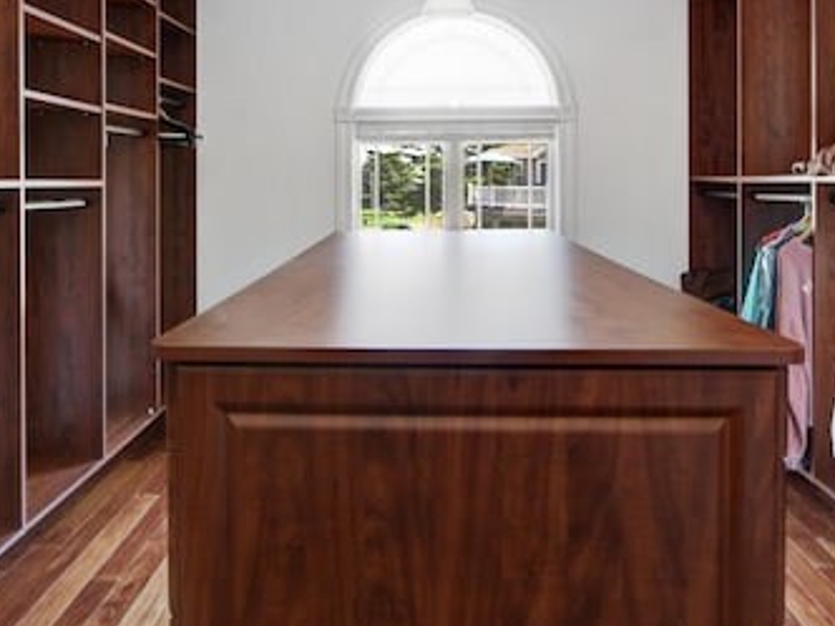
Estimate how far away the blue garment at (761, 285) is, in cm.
361.3
